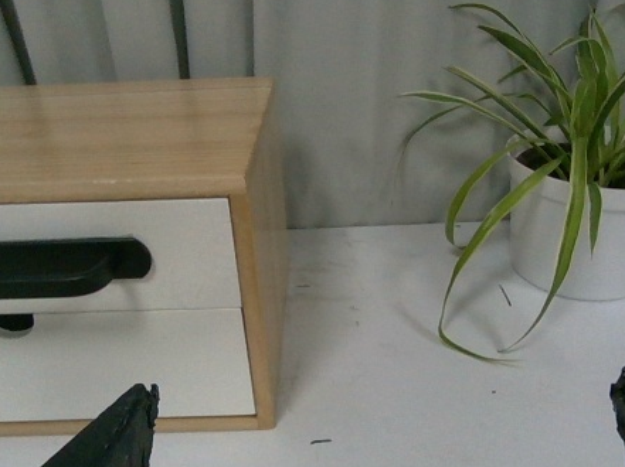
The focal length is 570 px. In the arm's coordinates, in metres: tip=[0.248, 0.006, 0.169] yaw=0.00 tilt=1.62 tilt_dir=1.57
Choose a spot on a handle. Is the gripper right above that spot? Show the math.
Handle: at (4, 269)
Spot straight below the gripper: below the picture
Error right in the picture ≈ -0.197 m
Error up in the picture ≈ 0.215 m
Picture right, in the arm's axes = (cos(yaw), sin(yaw)) = (cos(0.00), sin(0.00)) = (1.000, 0.000)
Picture up, in the arm's axes = (-sin(yaw), cos(yaw)) = (0.000, 1.000)
Move = error right × picture right + error up × picture up = -0.197 × (1.000, 0.000) + 0.215 × (0.000, 1.000) = (-0.197, 0.215) m
Target = tip + move = (0.248, 0.006) + (-0.197, 0.215) = (0.051, 0.221) m
Distance to move = √((-0.197)² + 0.215²) = 0.292 m
Lined up (within 0.02 m)? 0.292 ≥ 0.02, so no
